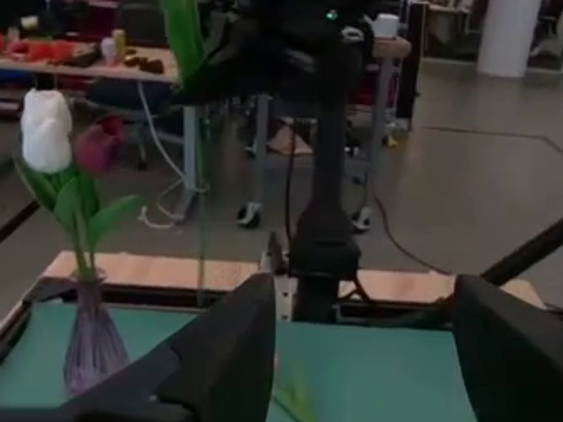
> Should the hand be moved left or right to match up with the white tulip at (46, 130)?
left
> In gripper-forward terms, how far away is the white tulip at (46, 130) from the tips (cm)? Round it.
32 cm
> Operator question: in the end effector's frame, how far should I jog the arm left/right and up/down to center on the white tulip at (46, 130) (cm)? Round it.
22 cm left, 3 cm down
